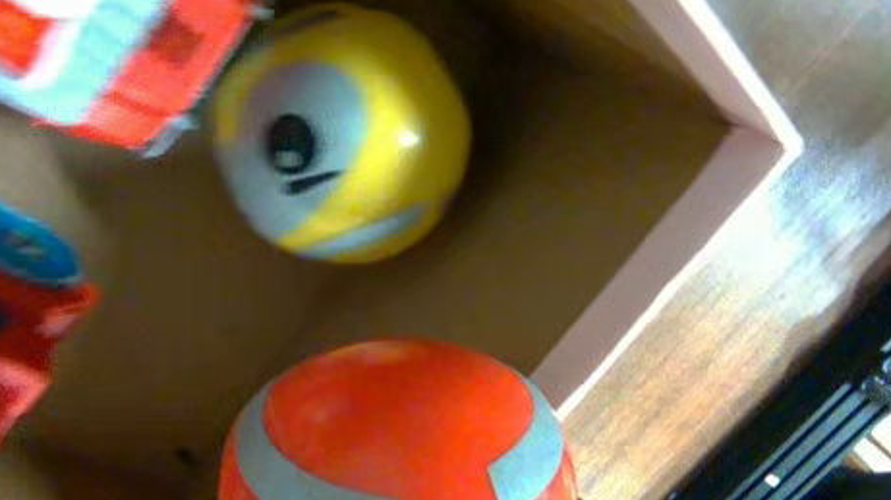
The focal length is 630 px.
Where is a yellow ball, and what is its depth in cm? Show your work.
Pixel: (341, 112)
Endpoints: (255, 49), (431, 225)
Apparent size = √((431 − 255)² + (225 − 49)²) = 249 px
Physical size ≈ 5.3 cm
Distance from the camera = focal length × physical size / apparent size = 630 × 5.3 / 249 = 13.4 cm
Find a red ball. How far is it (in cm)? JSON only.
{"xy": [401, 499], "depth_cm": 7.2}
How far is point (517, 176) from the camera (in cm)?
15.5
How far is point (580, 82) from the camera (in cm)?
14.5
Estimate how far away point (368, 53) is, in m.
0.125
